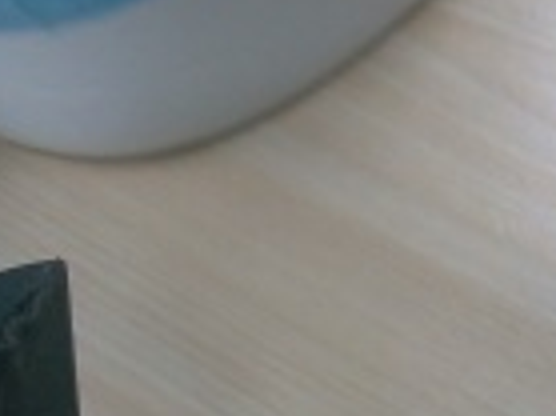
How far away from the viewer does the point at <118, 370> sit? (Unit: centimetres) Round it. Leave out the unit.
16

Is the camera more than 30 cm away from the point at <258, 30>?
No

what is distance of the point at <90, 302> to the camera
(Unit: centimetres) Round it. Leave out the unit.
17

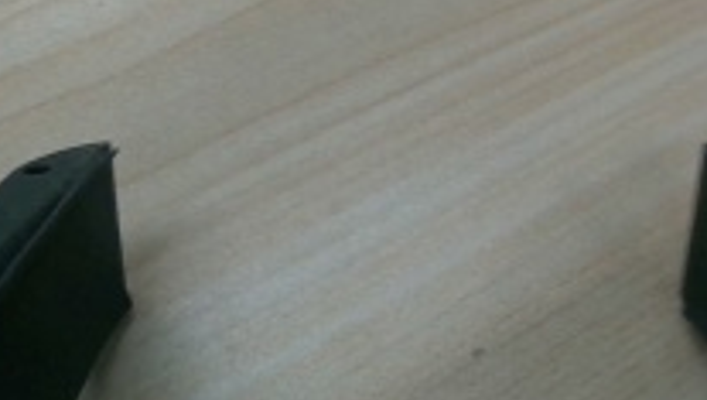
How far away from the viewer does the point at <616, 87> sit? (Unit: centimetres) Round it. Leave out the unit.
12

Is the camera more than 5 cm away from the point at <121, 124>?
Yes

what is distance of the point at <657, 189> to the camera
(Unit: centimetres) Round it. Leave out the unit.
11

